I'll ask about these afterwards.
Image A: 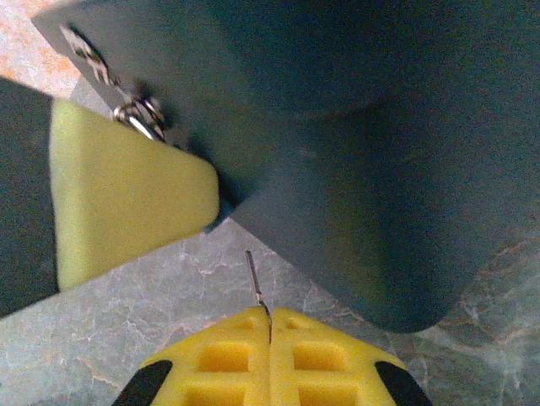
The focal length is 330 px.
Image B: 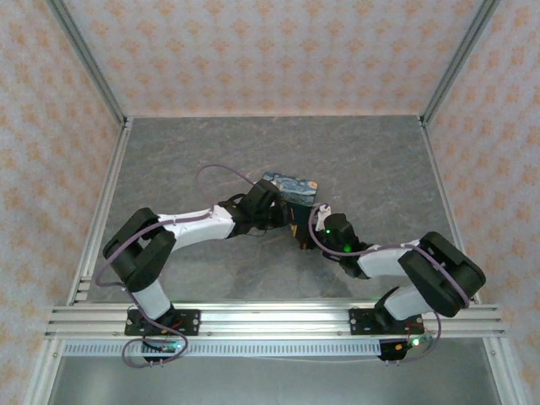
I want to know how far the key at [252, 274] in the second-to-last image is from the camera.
around 6.3 inches
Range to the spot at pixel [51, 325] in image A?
around 11.4 inches
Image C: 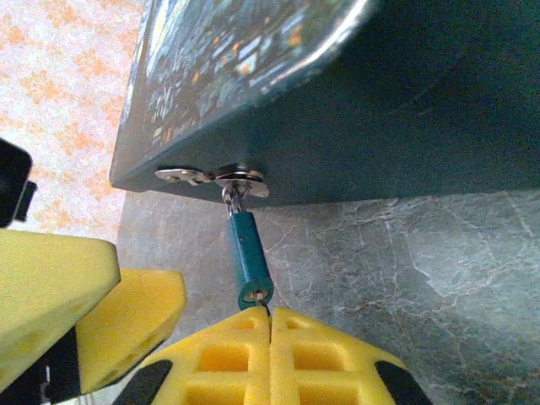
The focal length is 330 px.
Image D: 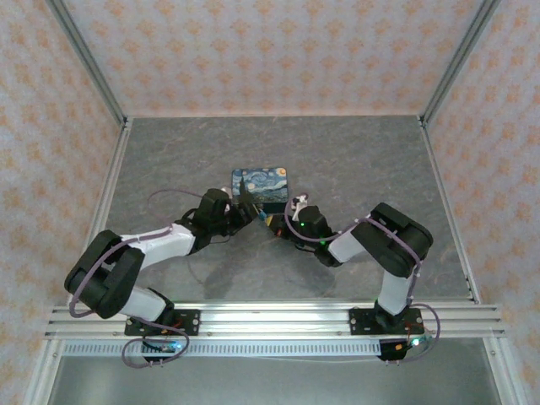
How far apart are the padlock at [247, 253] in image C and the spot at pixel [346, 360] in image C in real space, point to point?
around 1.6 inches
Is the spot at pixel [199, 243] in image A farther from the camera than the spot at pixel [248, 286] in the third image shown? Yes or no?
yes
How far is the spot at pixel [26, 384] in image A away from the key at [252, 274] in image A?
around 10.3 inches
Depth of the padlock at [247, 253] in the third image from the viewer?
around 3.8 inches
